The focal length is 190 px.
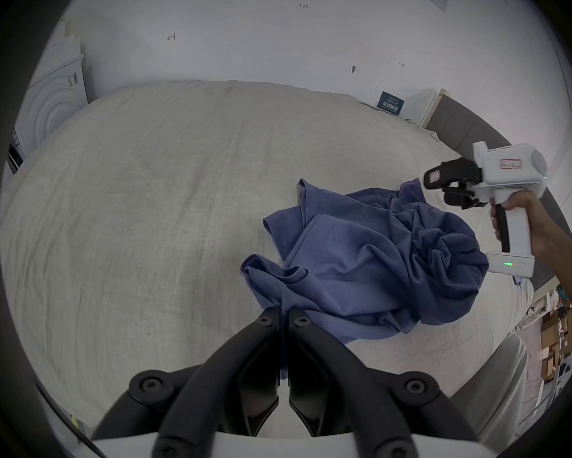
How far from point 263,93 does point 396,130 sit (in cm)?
54.2

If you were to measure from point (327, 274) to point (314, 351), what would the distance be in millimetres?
118

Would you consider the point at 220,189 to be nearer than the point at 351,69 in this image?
Yes

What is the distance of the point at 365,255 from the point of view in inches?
7.48

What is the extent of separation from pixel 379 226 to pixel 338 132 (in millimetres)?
319

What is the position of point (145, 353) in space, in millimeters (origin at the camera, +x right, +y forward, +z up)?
(-131, 116, -116)

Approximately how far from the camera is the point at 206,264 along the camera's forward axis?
0.183 meters

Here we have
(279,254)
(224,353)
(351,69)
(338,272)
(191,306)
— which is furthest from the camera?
(351,69)

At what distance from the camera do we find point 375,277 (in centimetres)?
18.7

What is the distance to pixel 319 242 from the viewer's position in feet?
0.631

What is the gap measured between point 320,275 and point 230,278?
0.296 ft

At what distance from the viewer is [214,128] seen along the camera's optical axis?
0.338 m

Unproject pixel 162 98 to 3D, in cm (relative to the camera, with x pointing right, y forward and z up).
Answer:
(-42.4, 44.7, 44.6)

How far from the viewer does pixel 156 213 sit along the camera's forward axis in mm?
203

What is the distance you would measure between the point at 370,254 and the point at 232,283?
0.149 meters

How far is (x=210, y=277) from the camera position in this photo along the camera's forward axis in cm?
17.6

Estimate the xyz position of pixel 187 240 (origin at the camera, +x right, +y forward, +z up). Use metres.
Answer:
(-0.111, 0.193, -0.013)

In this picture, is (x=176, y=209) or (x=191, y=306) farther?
(x=176, y=209)

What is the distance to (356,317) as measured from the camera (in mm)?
167

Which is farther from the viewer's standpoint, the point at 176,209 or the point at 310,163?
the point at 310,163

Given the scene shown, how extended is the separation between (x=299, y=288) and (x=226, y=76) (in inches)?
42.32

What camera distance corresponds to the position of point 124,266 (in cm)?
15.6

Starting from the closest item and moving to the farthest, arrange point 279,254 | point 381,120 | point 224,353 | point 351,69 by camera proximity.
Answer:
point 224,353 < point 279,254 < point 381,120 < point 351,69
